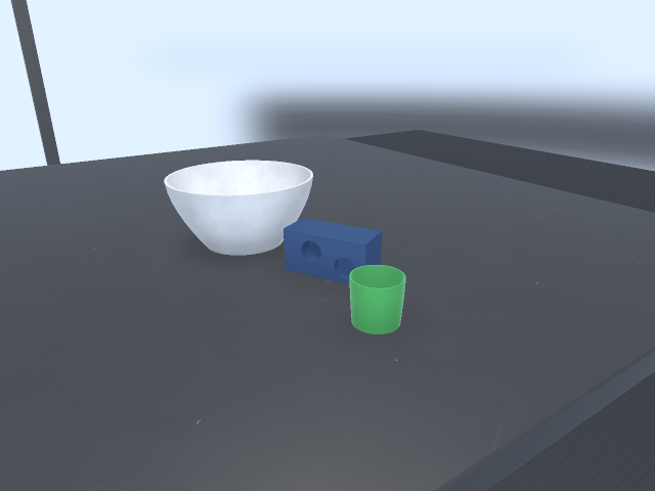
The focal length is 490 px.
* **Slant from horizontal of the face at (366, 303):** 87 deg
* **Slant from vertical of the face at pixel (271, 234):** 31 deg
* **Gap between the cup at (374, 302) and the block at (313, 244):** 4.2 cm
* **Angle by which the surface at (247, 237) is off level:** 60 deg
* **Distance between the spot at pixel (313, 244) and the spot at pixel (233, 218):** 9.3 cm
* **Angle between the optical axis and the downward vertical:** 68 deg
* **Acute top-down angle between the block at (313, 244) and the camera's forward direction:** 61 deg
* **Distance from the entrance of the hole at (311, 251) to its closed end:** 1.6 cm
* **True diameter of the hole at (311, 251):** 2.5 cm
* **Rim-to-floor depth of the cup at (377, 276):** 4.2 cm
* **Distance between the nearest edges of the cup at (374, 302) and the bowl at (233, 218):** 14.6 cm
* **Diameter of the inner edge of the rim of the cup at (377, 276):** 4.7 cm
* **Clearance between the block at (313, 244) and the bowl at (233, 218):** 1.6 cm
